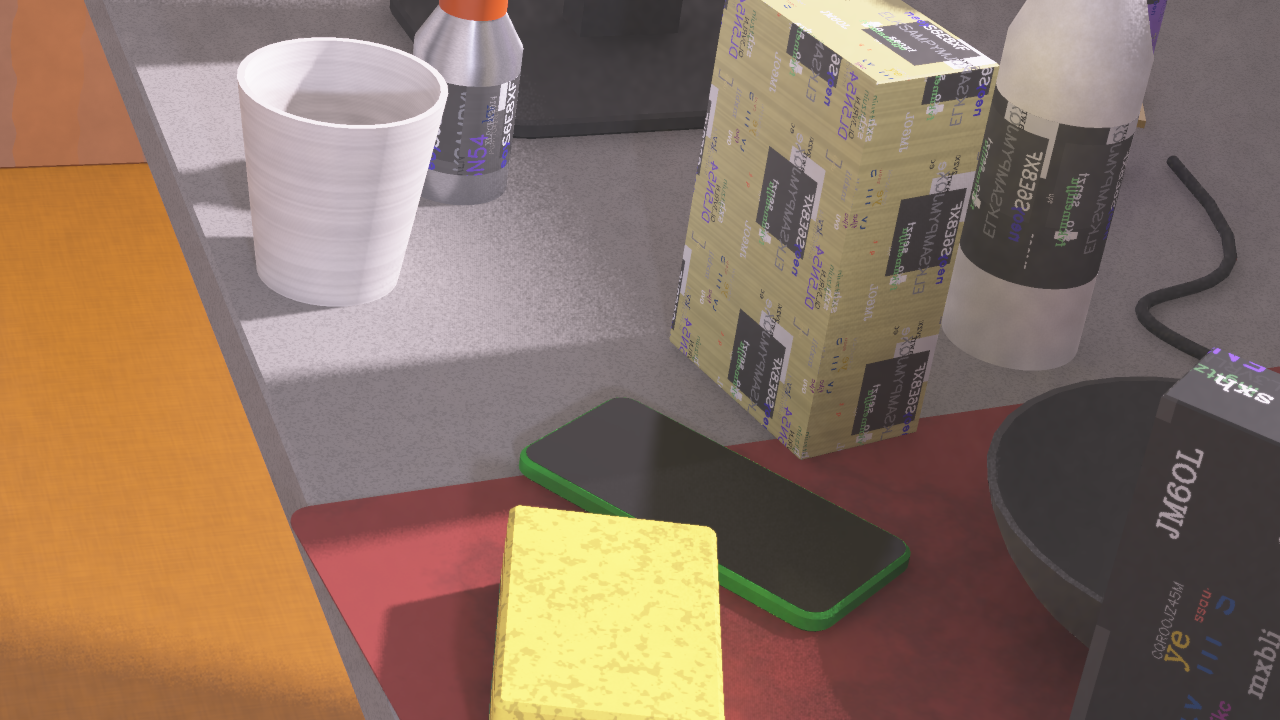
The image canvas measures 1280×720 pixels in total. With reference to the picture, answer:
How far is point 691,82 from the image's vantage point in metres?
1.245

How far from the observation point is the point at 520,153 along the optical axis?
1174 mm

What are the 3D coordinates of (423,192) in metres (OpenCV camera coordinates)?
(-0.097, -0.075, 1.122)

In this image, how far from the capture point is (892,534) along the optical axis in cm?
92.5

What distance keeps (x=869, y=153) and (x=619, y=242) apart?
0.225 metres

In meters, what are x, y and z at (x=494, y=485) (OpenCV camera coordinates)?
(-0.054, 0.047, 0.931)

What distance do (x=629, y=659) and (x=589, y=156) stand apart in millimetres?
430

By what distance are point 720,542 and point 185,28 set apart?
48.2cm

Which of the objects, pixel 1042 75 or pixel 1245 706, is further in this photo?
pixel 1042 75

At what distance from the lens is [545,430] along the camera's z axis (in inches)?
38.21

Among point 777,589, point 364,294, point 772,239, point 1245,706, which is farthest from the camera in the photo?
point 364,294

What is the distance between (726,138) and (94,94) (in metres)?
1.998

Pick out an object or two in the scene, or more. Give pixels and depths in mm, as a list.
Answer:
- cup (336, 174): 987 mm

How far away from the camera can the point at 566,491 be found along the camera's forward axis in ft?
3.037

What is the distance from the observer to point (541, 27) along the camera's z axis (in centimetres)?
127.9

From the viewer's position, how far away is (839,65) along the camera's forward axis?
908 millimetres

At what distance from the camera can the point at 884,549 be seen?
3.003 ft

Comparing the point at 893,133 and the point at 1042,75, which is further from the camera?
the point at 1042,75
